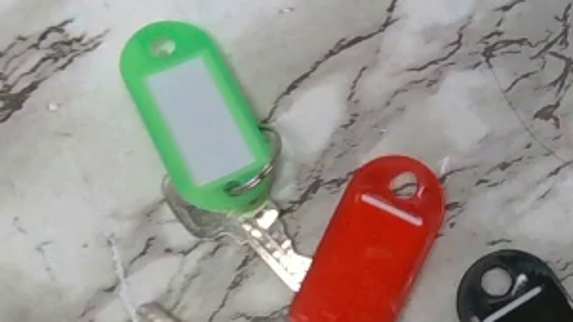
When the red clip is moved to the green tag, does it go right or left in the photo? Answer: Left.
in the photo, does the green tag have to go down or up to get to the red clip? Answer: Down.
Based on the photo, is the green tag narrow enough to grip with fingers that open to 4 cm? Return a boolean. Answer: True
